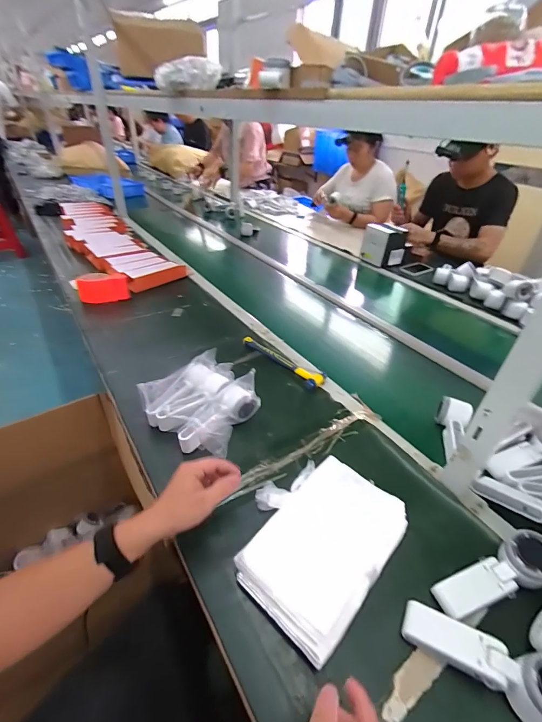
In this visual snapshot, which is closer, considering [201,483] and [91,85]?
[201,483]

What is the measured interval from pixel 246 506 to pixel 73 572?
23.5cm

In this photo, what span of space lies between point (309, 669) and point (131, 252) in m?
1.26

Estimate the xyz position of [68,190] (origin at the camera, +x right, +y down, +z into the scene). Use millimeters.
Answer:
(-1231, -1040, 2052)

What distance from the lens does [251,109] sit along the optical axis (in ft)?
2.40

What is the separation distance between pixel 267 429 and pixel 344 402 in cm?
19.3

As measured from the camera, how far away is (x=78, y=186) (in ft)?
6.85

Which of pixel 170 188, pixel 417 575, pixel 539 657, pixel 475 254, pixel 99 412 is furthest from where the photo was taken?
pixel 170 188

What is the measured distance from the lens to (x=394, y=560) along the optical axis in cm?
46.4

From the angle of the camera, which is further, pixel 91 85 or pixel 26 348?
pixel 26 348

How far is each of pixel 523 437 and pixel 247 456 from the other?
0.54m

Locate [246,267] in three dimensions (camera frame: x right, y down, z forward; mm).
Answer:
(-117, -453, 1638)

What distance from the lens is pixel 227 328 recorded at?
94.4 centimetres

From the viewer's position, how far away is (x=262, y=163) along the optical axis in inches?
95.06

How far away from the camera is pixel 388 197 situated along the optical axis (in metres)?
1.79

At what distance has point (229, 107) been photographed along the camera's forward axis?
775 mm

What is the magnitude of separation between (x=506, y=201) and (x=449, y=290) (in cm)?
51.9

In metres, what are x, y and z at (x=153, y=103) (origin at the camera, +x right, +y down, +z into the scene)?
(-0.384, -0.840, 1.101)

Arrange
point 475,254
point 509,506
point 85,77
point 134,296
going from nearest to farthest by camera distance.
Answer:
point 509,506 < point 134,296 < point 475,254 < point 85,77

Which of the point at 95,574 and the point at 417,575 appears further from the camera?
the point at 417,575

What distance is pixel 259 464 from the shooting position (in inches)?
23.42

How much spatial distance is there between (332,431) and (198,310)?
23.54 inches

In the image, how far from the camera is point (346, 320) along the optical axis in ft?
8.19
